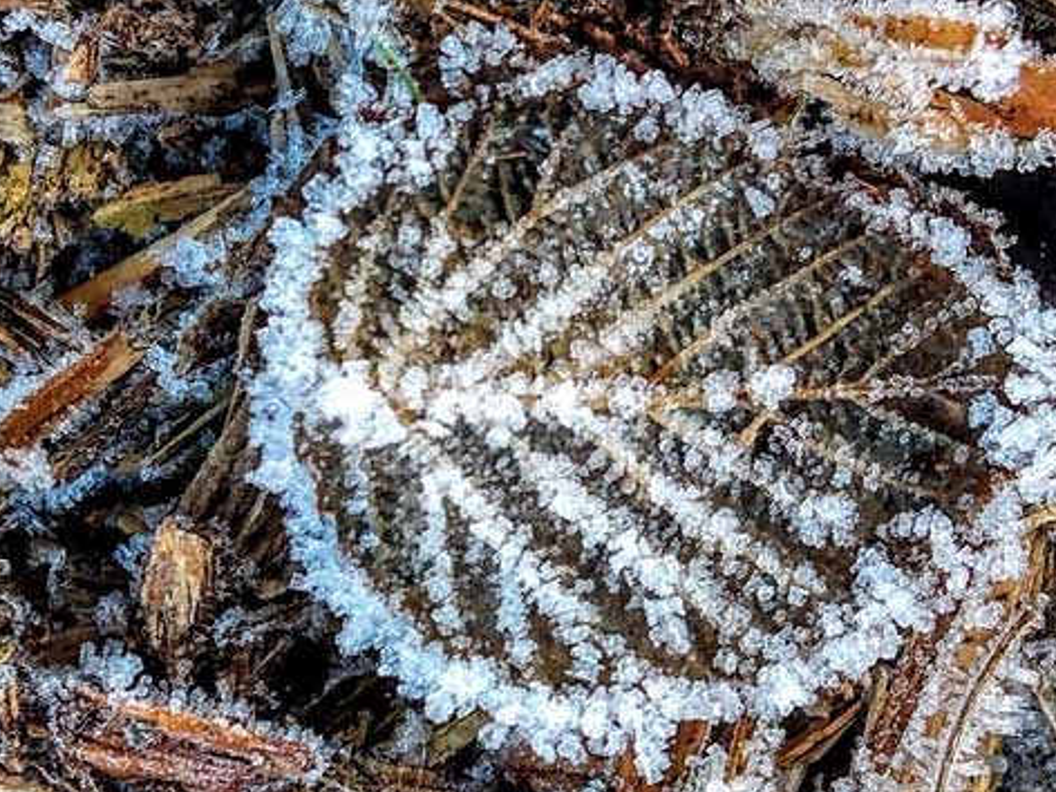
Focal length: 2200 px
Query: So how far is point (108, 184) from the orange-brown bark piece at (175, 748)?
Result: About 42 millimetres, straight-line.
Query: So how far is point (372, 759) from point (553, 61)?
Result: About 53 millimetres, straight-line.
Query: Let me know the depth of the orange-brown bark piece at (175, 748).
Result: I'd say 159 millimetres.
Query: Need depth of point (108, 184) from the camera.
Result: I'd estimate 163 millimetres.
